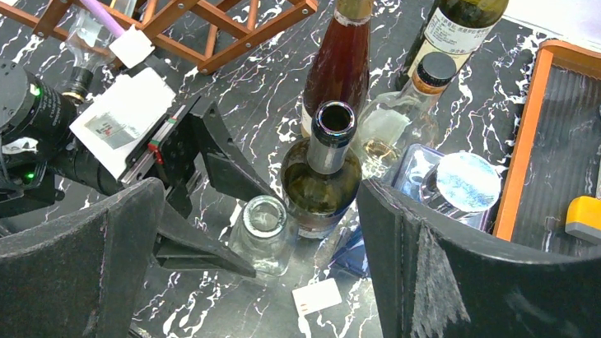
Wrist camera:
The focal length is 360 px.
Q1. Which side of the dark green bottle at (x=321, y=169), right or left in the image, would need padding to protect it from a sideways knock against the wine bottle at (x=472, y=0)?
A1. right

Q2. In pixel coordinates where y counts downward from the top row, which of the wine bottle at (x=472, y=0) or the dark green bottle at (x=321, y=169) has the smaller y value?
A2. the wine bottle

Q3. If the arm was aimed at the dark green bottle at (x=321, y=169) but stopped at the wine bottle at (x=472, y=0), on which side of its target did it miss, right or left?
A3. right

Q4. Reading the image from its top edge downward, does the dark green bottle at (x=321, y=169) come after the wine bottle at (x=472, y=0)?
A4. yes

